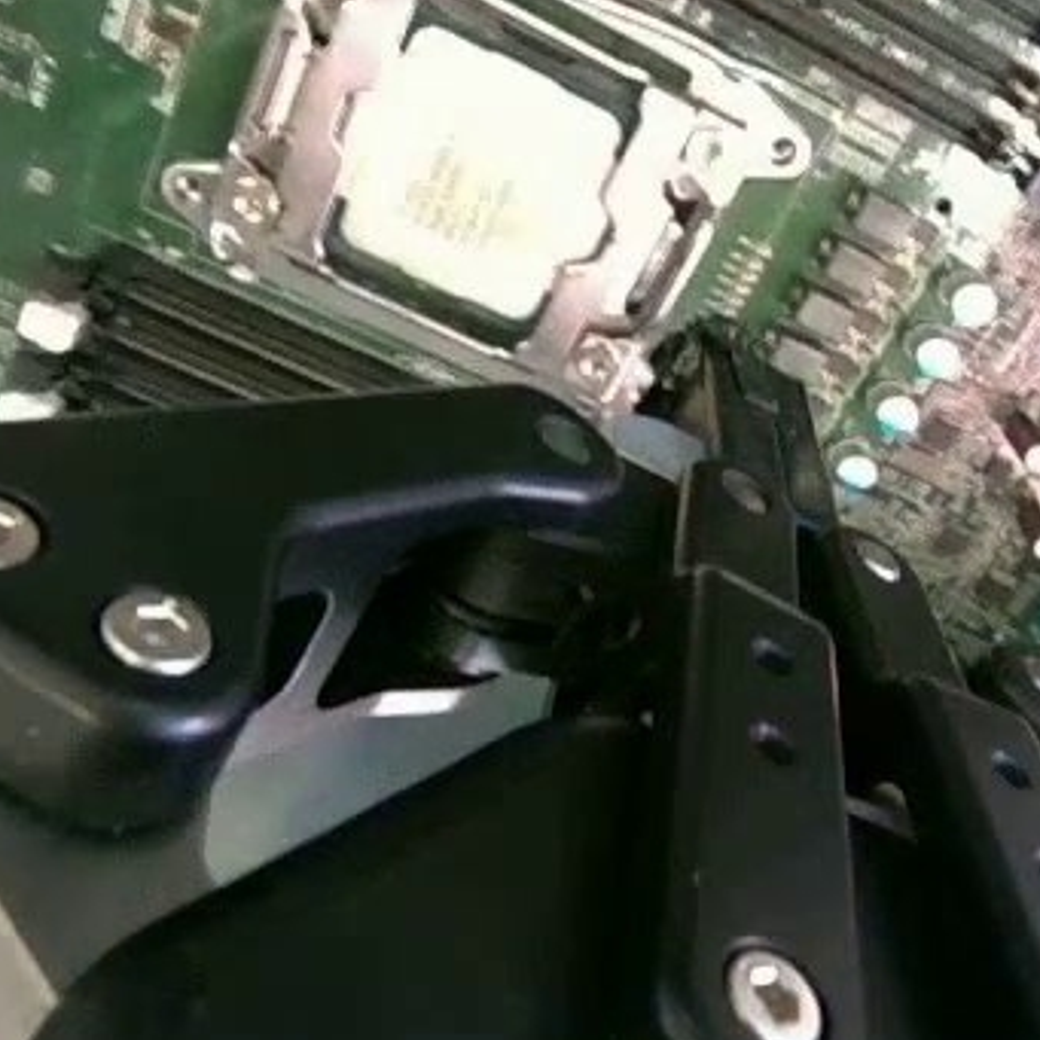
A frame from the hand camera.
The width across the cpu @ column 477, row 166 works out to 5 cm.
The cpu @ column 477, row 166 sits 21 cm from the camera.
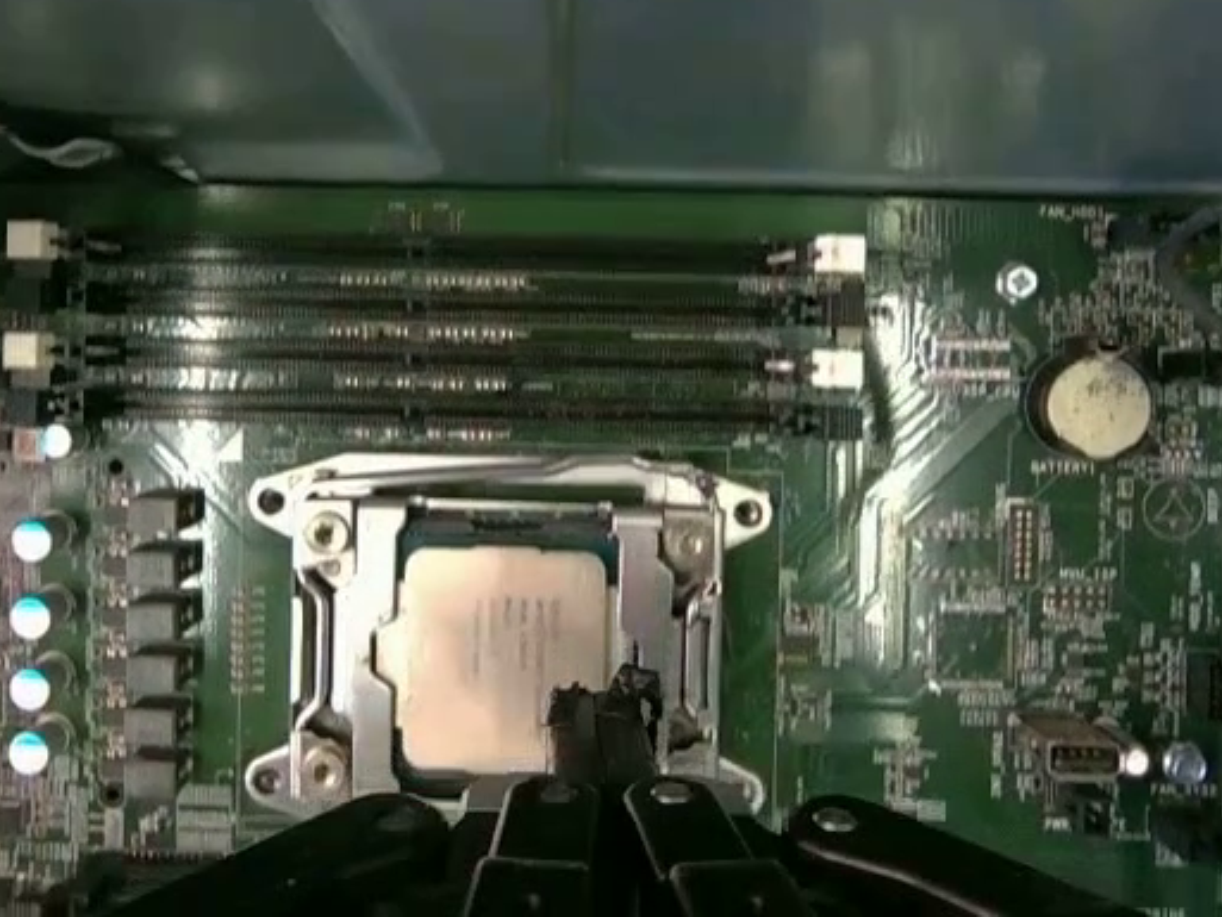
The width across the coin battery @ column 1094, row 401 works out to 2 cm.
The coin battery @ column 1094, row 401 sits 18 cm from the camera.
